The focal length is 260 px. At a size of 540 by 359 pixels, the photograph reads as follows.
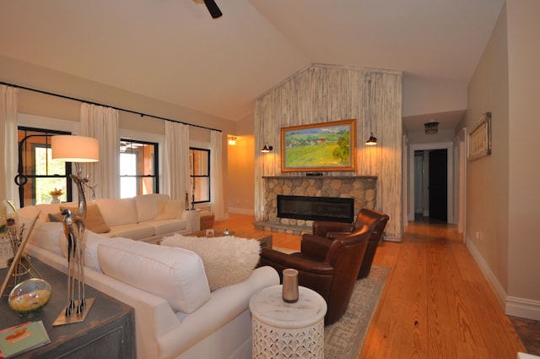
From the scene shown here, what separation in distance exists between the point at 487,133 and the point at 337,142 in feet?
8.58

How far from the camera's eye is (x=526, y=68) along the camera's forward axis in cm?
223

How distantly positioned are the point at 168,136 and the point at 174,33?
2319 mm

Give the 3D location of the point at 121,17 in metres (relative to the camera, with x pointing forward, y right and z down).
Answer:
(3.38, -1.97, -2.14)

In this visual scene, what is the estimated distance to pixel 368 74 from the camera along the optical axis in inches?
195

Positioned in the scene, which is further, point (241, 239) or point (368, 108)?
point (368, 108)

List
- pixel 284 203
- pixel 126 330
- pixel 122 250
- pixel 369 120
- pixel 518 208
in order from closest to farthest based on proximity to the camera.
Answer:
pixel 126 330
pixel 122 250
pixel 518 208
pixel 369 120
pixel 284 203

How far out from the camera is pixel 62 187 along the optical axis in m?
4.21

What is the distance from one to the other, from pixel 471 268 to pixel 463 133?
277cm

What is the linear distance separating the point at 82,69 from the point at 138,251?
4207 millimetres

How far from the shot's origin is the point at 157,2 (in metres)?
3.33

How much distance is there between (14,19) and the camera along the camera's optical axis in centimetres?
302

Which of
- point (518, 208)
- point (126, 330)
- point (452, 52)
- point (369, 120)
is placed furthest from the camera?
point (369, 120)

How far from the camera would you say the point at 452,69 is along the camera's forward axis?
13.4 feet

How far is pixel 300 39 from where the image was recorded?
452 cm

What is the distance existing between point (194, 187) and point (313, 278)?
17.5 feet

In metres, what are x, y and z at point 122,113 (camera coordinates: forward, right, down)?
(4.86, -2.80, -1.25)

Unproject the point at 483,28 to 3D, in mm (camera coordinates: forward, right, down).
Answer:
(2953, 2460, -1744)

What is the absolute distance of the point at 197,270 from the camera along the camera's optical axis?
118cm

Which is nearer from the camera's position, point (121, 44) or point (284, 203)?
point (121, 44)

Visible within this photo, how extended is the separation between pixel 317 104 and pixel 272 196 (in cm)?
230

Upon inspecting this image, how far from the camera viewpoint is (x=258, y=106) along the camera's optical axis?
20.9 ft
